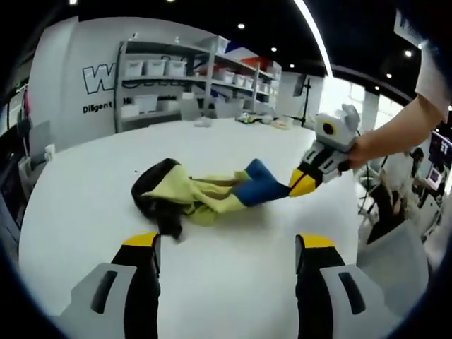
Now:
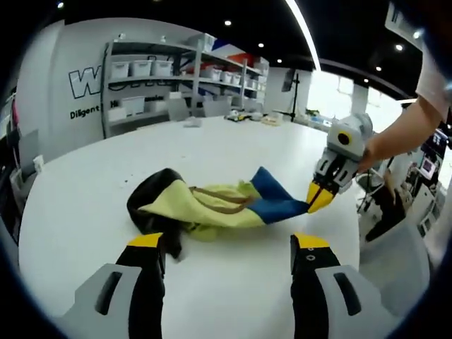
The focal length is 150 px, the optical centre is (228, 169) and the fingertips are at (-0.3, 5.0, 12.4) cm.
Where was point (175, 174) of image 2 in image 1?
[175, 162]
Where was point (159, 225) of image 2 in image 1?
[161, 208]
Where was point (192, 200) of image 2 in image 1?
[191, 184]
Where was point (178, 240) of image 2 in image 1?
[179, 222]
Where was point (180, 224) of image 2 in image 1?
[180, 208]
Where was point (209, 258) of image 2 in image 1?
[207, 240]
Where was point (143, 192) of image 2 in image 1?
[147, 179]
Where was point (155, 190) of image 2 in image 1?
[157, 177]
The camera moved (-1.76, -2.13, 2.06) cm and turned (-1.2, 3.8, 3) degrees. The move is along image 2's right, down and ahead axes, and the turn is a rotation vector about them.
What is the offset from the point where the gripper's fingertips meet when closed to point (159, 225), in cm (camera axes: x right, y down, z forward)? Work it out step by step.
Match in image 1: (161, 208)
Lens distortion: too large to triangulate
Estimated depth ≈ 21.4 cm
Right of the camera ≈ -11.2 cm
Down from the camera ≈ 9.2 cm
Offset = (right, down, depth) − fingertips = (-11.2, 9.2, 21.4) − (-0.3, 5.0, 12.4) = (-10.9, 4.2, 9.0) cm
Would closing now pinch that exact spot? no
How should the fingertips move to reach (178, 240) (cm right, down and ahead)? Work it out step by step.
Match in image 1: (179, 222)
Lens distortion: too large to triangulate
Estimated depth ≈ 21.1 cm
Right of the camera ≈ -8.1 cm
Down from the camera ≈ 11.4 cm
Offset = (right, down, depth) − fingertips = (-8.1, 11.4, 21.1) − (-0.3, 5.0, 12.4) = (-7.8, 6.4, 8.7) cm
Would closing now pinch that exact spot? no
